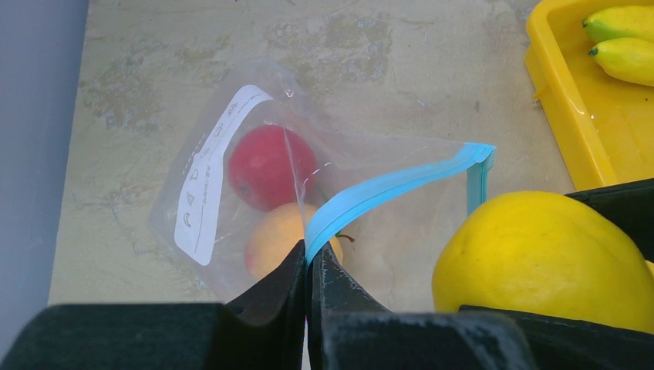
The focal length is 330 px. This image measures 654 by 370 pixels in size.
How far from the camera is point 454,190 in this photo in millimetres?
311

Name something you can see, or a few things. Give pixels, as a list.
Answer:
- clear floppy plastic zip-top bag [202, 202]

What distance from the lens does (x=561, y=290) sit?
0.098 metres

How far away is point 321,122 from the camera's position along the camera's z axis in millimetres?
347

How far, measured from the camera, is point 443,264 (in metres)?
0.130

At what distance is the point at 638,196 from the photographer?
0.390 feet

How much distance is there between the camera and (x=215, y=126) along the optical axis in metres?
0.370

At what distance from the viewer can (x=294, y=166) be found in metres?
0.285

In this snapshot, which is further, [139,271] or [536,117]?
[139,271]

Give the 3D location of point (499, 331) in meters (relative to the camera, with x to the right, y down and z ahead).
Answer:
(0.016, 0.014, 0.032)

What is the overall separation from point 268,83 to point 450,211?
23.5 centimetres

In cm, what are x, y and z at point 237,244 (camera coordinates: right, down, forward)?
(-9.8, 5.8, 33.9)

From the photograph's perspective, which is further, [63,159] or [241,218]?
[63,159]

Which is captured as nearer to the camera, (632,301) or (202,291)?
(632,301)

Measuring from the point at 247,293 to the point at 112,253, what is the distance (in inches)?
14.42

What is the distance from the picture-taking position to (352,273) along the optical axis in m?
0.316

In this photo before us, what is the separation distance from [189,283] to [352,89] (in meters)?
0.266

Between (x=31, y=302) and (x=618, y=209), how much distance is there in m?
0.532
